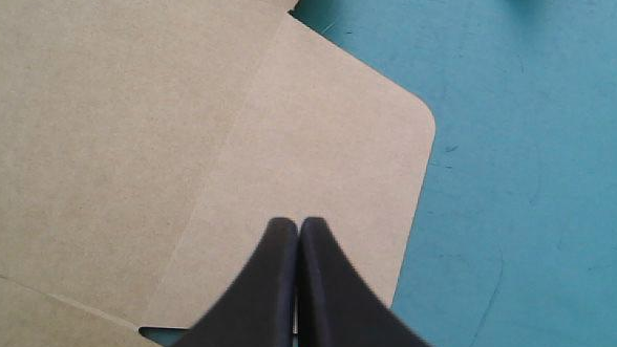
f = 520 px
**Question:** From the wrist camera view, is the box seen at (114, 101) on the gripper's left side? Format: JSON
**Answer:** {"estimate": true}

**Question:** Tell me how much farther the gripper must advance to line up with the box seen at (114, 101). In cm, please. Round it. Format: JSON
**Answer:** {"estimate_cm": 16}

